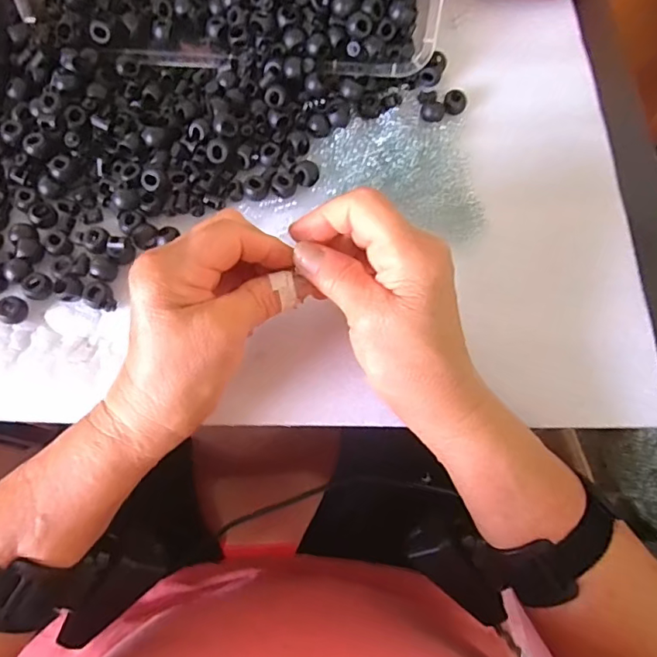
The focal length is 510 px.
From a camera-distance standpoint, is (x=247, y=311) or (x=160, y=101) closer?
(x=247, y=311)

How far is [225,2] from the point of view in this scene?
1.269ft

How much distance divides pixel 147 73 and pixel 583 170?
1.070 ft

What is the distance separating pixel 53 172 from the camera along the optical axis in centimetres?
35.0

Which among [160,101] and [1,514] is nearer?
[1,514]

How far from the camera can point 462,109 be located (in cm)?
38.5

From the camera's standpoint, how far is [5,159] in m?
0.36

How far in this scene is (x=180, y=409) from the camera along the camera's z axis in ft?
0.84

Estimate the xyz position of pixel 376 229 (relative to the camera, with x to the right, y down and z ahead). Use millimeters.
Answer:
(23, -48, 249)

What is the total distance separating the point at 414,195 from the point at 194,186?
0.15 metres

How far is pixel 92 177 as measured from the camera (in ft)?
1.19

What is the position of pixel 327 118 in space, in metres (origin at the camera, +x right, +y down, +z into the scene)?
(-0.001, -0.151, 0.372)

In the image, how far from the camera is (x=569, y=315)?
1.089 feet

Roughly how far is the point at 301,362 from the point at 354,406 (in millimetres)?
45

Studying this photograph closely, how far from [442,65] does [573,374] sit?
25.1 centimetres

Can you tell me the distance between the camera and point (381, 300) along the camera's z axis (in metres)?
0.24

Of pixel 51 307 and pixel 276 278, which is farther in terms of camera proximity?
pixel 51 307

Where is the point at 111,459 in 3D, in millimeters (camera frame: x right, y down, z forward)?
(-106, 64, 252)

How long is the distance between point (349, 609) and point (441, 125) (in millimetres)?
346

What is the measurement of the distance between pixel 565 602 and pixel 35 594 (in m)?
0.27

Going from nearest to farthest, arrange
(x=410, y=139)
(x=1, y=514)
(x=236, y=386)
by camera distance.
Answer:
(x=1, y=514) → (x=236, y=386) → (x=410, y=139)

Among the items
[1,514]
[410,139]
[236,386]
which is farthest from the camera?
[410,139]

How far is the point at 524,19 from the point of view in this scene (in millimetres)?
419
